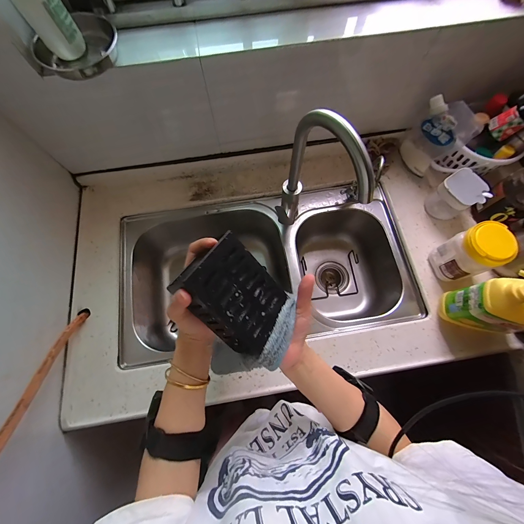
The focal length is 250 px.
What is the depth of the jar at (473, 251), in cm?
56.4
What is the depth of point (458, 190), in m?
0.59
